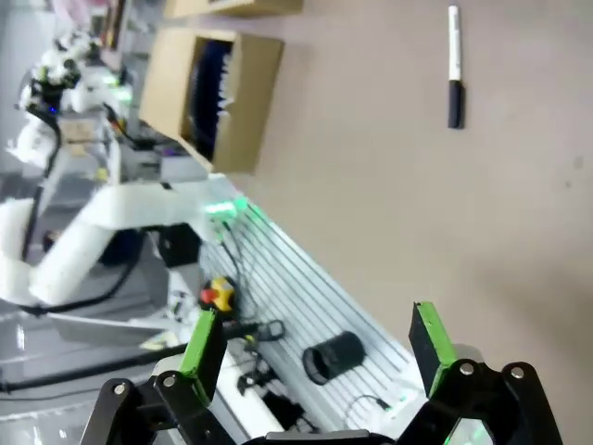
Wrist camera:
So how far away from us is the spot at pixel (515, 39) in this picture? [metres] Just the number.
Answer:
0.237
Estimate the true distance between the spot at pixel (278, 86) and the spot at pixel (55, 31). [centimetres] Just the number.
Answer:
538.7
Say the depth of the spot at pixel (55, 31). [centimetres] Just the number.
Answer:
348.5
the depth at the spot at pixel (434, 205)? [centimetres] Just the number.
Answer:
34.3
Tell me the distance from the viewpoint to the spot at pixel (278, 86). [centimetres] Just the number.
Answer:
52.3
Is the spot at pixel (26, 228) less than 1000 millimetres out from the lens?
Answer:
yes
